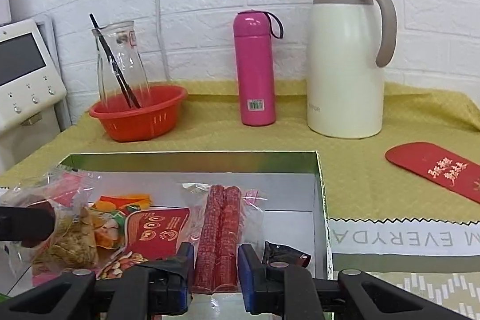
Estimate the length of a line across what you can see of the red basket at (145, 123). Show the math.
Actual size ≈ 14.2 cm
Edges: (102, 125), (179, 105)
Size in the image = √((179 - 102)² + (125 - 105)²) = 80 px
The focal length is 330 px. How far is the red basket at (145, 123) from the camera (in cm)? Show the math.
Depth = focal length × actual size / size in the image = 330 × 14.2 / 80 = 58.6 cm
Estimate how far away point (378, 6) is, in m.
0.420
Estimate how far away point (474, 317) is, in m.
0.176
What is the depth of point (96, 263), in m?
0.261
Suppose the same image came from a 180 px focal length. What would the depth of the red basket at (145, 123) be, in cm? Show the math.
Depth = focal length × actual size / size in the image = 180 × 14.2 / 80 = 31.9 cm
